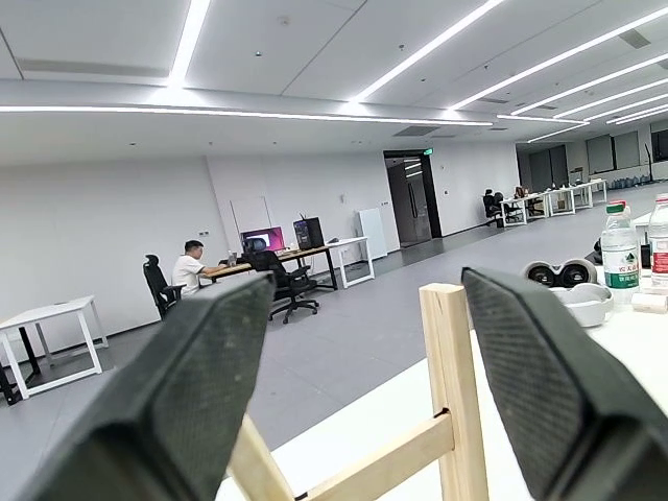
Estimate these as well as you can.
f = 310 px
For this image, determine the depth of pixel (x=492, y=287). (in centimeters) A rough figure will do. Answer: About 8 cm.
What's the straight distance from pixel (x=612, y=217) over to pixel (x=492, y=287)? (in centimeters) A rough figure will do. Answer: About 86 cm.
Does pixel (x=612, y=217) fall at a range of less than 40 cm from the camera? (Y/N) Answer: N.
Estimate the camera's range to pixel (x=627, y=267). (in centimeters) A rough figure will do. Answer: About 71 cm.
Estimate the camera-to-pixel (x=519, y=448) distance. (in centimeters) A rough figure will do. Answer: About 7 cm.
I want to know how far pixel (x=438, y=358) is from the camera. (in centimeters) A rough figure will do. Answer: About 24 cm.
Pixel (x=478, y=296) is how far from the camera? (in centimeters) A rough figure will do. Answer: About 8 cm.
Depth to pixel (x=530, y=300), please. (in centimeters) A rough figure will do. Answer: About 7 cm.
